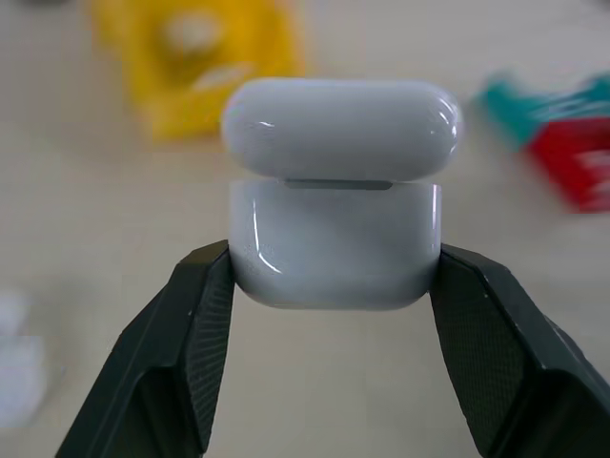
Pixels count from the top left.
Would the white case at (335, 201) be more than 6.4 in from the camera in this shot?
no
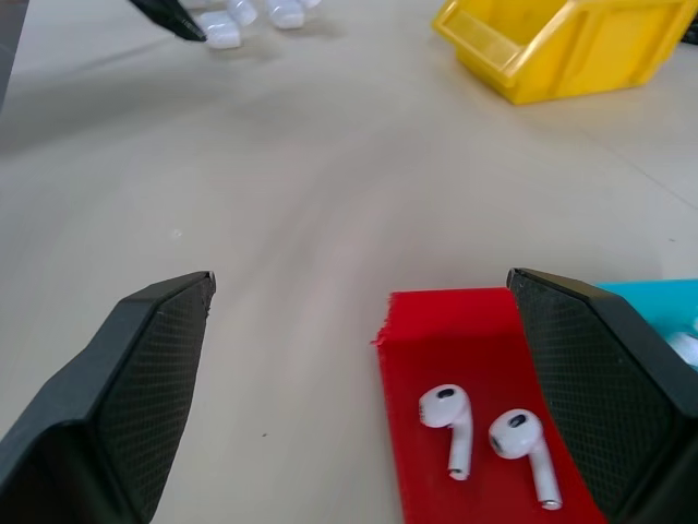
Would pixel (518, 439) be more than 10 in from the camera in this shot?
no
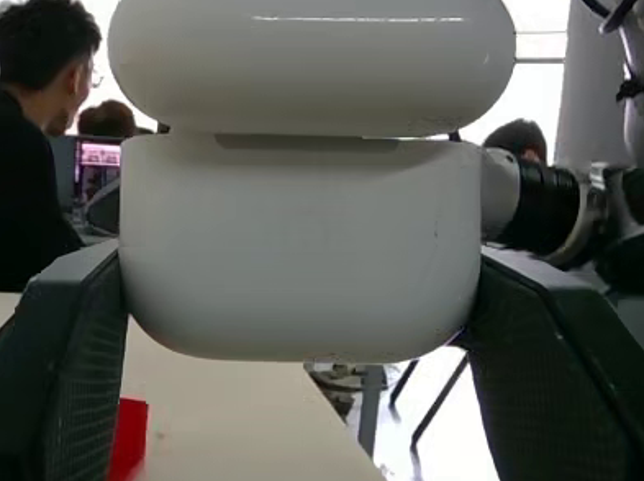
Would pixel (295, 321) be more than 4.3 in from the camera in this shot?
no
